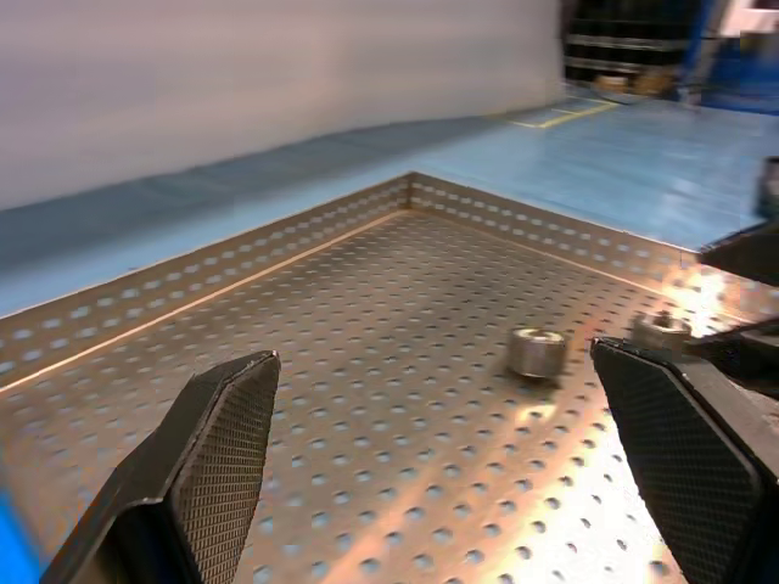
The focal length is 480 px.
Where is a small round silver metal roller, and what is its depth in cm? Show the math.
Pixel: (537, 349)
Opposite edges: (508, 349), (565, 357)
Size in the image = sqrt((565 - 508)**2 + (357 - 349)**2) = 58 px
Real size ~ 3.3 cm
Depth = focal length * real size / size in the image = 480 * 3.3 / 58 = 27.3 cm
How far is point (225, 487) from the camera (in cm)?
7.4
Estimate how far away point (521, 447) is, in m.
0.24
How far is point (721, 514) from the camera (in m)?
0.07
